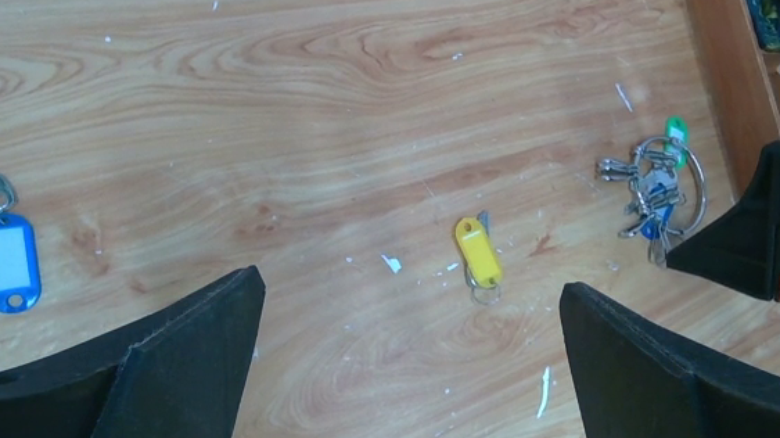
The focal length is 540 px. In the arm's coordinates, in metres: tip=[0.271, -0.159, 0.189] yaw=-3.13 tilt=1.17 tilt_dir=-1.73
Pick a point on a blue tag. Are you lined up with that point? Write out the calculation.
Blue tag: pixel (9, 259)
Going straight down, the gripper lands at: (291, 325)
Offset right in the image ~ -0.141 m
Offset up in the image ~ 0.023 m
Image right, in the arm's axes = (cos(yaw), sin(yaw)) = (cos(-3.13), sin(-3.13)) = (-1.000, -0.012)
Image up, in the arm's axes = (-sin(yaw), cos(yaw)) = (0.012, -1.000)
Move = offset right * image right + offset up * image up = -0.141 * (-1.000, -0.012) + 0.023 * (0.012, -1.000) = (0.141, -0.021) m
New position = tip + move = (0.271, -0.159) + (0.141, -0.021) = (0.412, -0.180) m
Length of the move = sqrt(0.141**2 + (-0.021)**2) = 0.143 m
Lined up (within 0.02 m)? 0.143 >= 0.02, so no
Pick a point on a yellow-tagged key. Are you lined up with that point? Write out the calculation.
Yellow-tagged key: pixel (474, 241)
Going straight down, the gripper lands at: (291, 325)
Offset right in the image ~ 0.116 m
Offset up in the image ~ 0.061 m
Image right, in the arm's axes = (cos(yaw), sin(yaw)) = (cos(-3.13), sin(-3.13)) = (-1.000, -0.012)
Image up, in the arm's axes = (-sin(yaw), cos(yaw)) = (0.012, -1.000)
Move = offset right * image right + offset up * image up = 0.116 * (-1.000, -0.012) + 0.061 * (0.012, -1.000) = (-0.115, -0.062) m
New position = tip + move = (0.271, -0.159) + (-0.115, -0.062) = (0.156, -0.221) m
Length of the move = sqrt((-0.115)**2 + (-0.062)**2) = 0.131 m
Lined up (within 0.02 m)? 0.131 >= 0.02, so no
